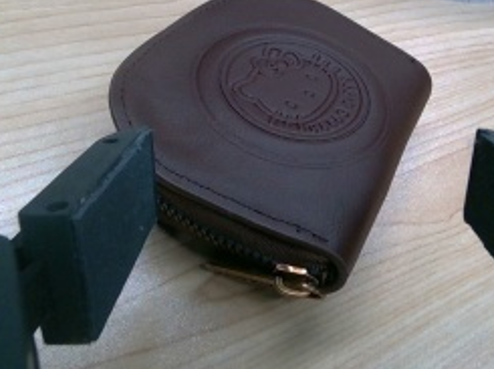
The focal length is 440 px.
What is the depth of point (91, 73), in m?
0.16
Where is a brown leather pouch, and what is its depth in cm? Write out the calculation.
Location: (277, 97)
Opposite edges: (117, 69), (386, 189)
Span in pixels = √((386 − 117)² + (189 − 69)²) = 295 px
Real span ≈ 8.5 cm
Depth = focal length × real span ÷ span in pixels = 440 × 8.5 ÷ 295 = 12.7 cm
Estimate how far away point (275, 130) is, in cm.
12.7
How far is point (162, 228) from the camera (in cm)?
13.1
